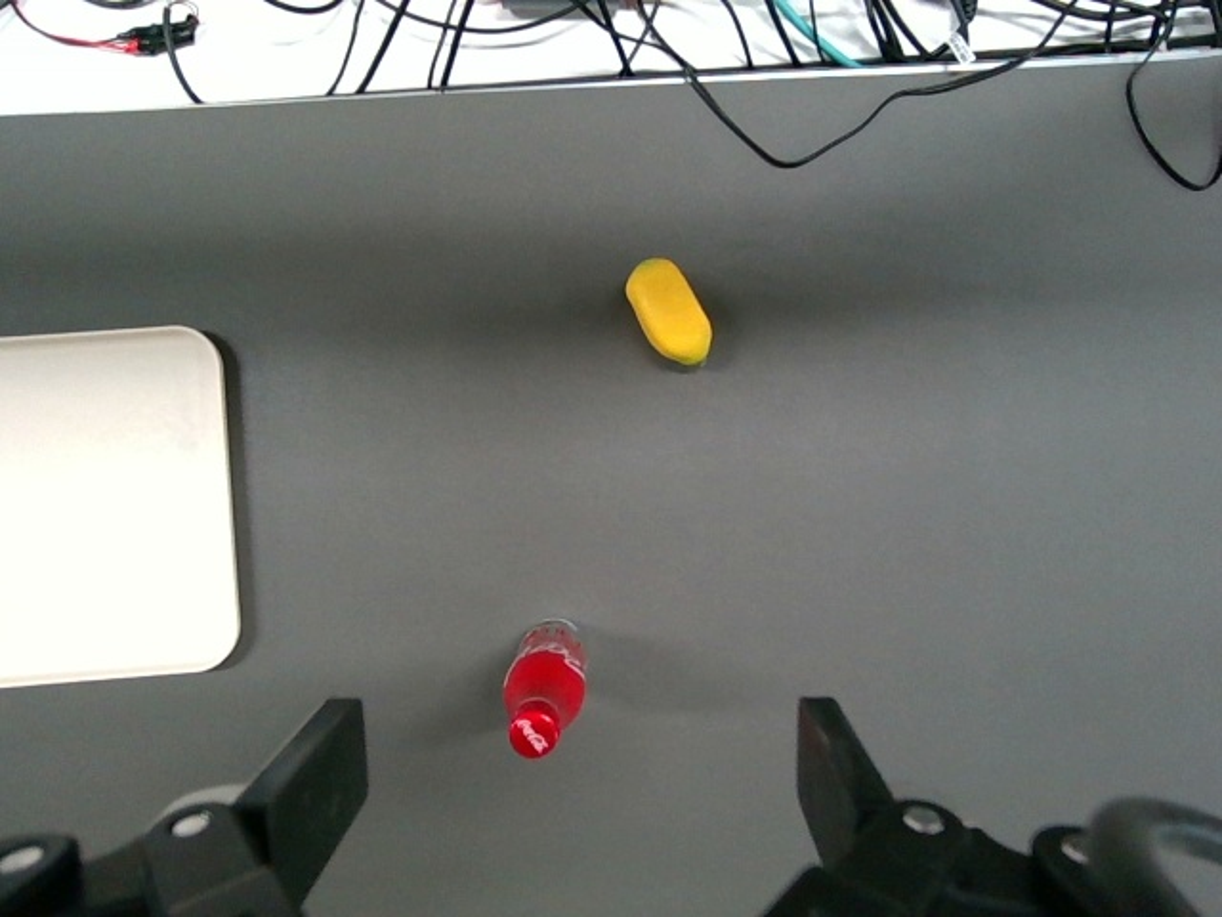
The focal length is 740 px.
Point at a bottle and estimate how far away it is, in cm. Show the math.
Position in the image: (545, 679)
Opposite edges: (503, 688), (583, 688)
Size in the image = 583 − 503 = 80 px
Actual size ≈ 5.0 cm
Depth = focal length × actual size / size in the image = 740 × 5.0 / 80 = 46.2 cm
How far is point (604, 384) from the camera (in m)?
0.58
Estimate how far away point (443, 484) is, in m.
0.58
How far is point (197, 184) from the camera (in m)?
0.58
